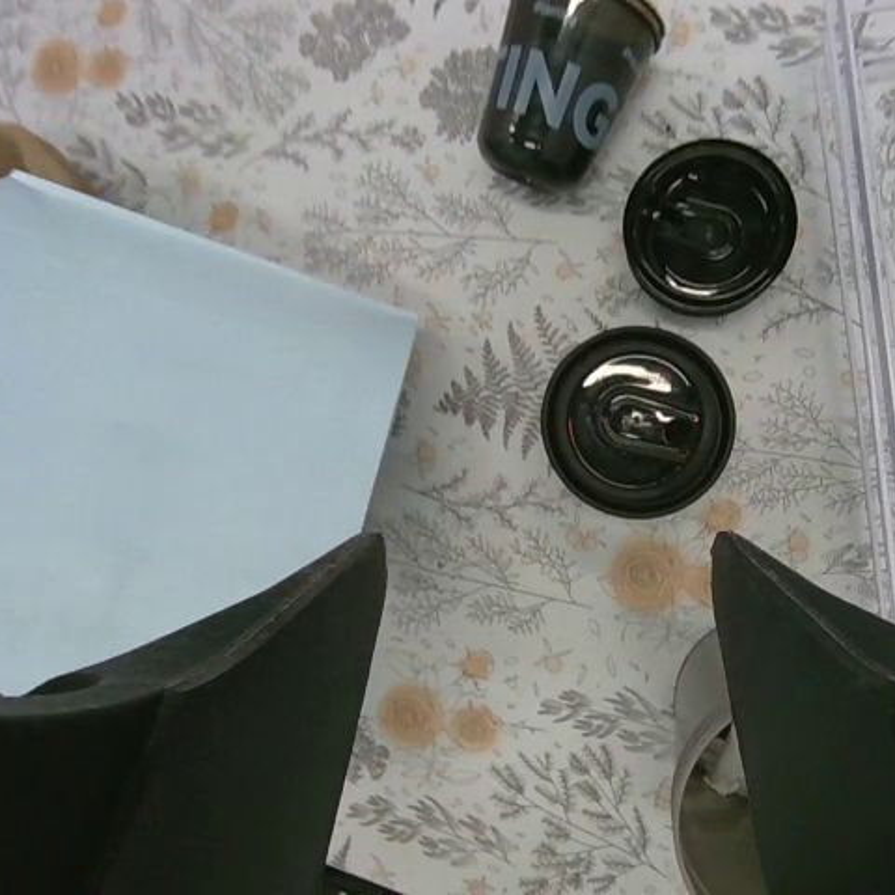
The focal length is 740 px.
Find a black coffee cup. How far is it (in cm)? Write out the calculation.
Position in the image: (575, 56)
Edge pixels: (496, 69), (624, 101)
Span in pixels = sqrt((624 - 496)**2 + (101 - 69)**2) = 132 px
Actual span ~ 7.0 cm
Distance from the camera = focal length * actual span / span in pixels = 740 * 7.0 / 132 = 39.2 cm
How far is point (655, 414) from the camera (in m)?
0.328
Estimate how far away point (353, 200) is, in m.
0.469
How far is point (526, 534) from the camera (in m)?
0.444
